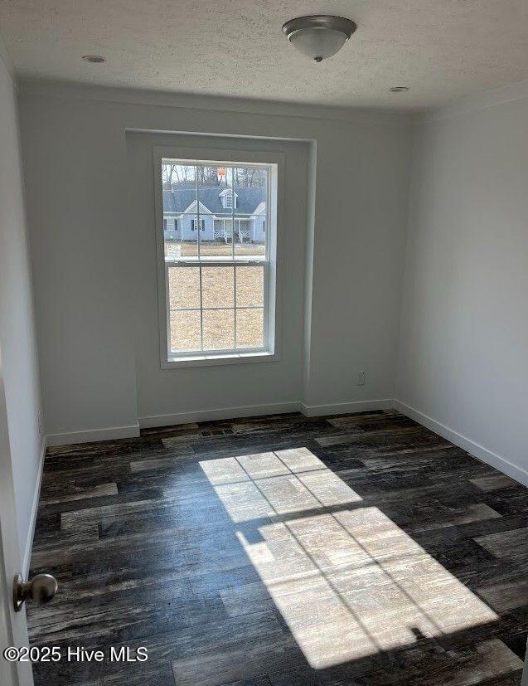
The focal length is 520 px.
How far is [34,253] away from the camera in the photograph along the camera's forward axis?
3.79 metres

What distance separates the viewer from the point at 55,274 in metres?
3.88

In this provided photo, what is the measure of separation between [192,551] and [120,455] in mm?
1390

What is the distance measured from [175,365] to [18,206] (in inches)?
69.7

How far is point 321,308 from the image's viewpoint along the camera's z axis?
183 inches

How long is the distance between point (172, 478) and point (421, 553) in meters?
1.71

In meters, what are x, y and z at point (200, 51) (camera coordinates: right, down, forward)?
(-0.35, -1.59, 2.83)

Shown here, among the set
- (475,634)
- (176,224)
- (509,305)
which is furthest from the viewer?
(176,224)

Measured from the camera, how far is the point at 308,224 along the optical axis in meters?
4.55

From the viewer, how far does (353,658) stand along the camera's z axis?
83.8 inches

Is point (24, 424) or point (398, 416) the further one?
point (398, 416)

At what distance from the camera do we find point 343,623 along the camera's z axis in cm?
231

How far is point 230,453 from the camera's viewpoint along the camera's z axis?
404cm

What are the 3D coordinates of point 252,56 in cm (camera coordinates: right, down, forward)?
(-7, -162, 293)

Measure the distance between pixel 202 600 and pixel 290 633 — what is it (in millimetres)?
449

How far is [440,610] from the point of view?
7.84ft

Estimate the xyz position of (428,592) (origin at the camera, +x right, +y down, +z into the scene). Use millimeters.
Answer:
(799, 1209, 2514)

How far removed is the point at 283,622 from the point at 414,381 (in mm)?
2937

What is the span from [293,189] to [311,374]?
1.65m

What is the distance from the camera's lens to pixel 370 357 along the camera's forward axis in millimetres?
4938

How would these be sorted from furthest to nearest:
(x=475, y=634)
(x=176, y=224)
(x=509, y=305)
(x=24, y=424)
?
(x=176, y=224)
(x=509, y=305)
(x=24, y=424)
(x=475, y=634)

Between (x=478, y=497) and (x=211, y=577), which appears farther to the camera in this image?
(x=478, y=497)

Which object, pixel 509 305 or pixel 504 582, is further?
pixel 509 305
